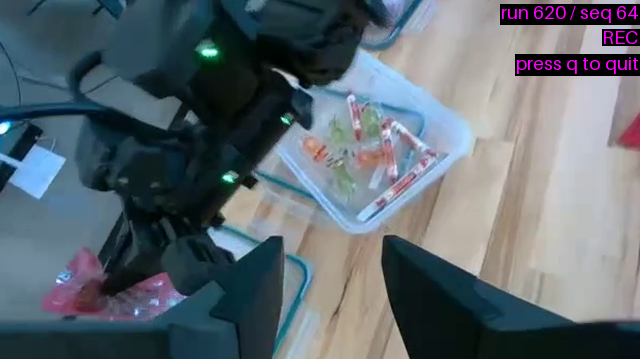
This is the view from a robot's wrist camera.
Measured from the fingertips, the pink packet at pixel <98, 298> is 0.258 m away.
